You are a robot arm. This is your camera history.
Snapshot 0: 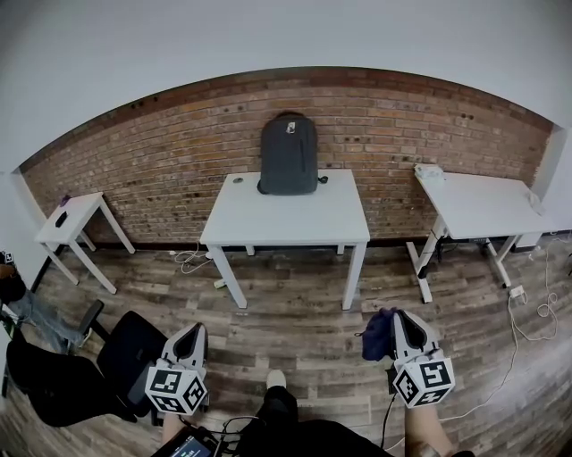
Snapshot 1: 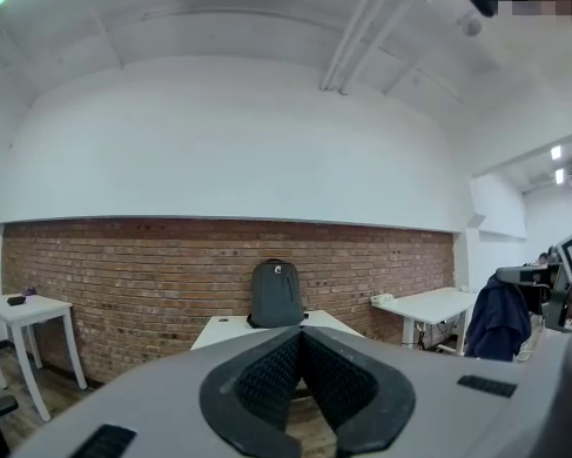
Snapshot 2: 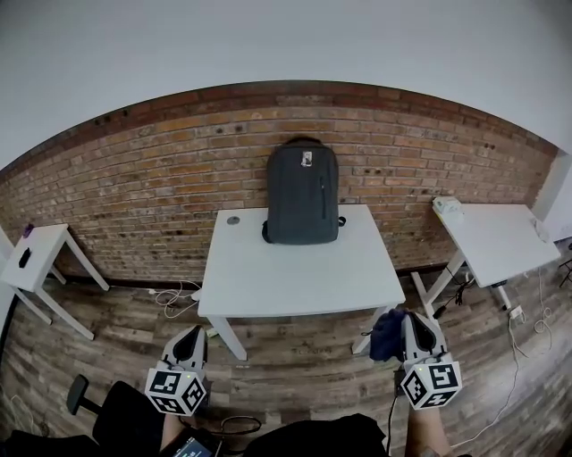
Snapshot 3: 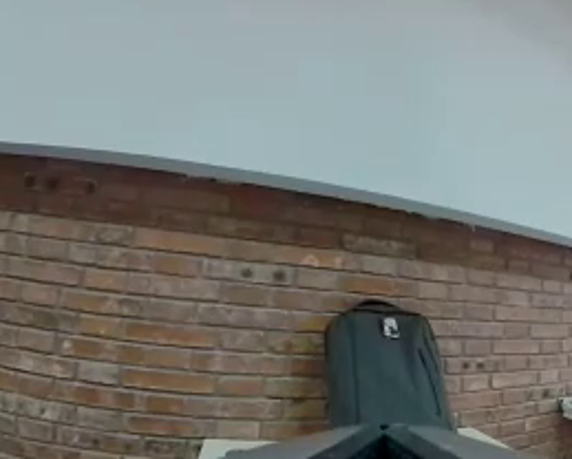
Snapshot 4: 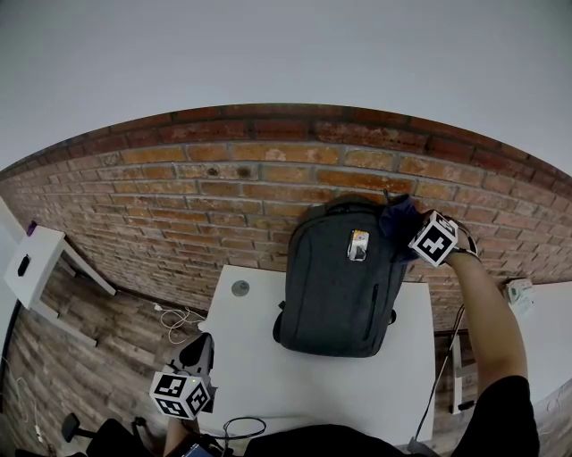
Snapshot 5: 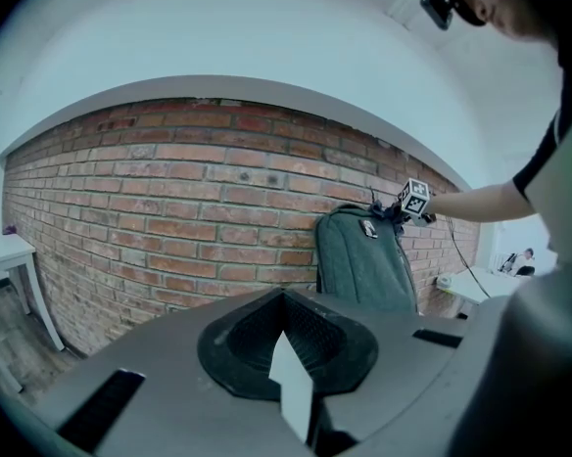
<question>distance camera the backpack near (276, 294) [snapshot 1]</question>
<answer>Its depth is about 95cm.</answer>
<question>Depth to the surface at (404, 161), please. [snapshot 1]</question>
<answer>Maybe 148cm.</answer>
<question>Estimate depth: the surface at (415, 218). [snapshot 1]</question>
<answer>I'd say 139cm.</answer>
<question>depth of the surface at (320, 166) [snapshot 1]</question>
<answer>About 126cm from the camera.</answer>
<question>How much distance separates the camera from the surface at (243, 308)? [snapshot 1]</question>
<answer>That's 112cm.</answer>
